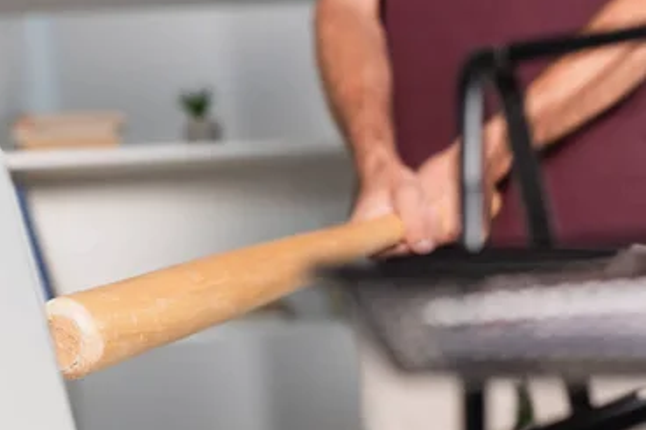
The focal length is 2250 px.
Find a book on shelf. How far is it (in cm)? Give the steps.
Pixel: (69, 130)
Edges: (13, 132), (123, 125)
Size in the image = √((123 - 13)² + (132 - 125)²) = 110 px
Physical size ≈ 24.0 cm
Distance = focal length · physical size / size in the image = 2250 · 24.0 / 110 = 490.9 cm
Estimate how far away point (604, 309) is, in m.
1.470
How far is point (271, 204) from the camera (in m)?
5.163
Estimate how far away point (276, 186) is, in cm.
515.8
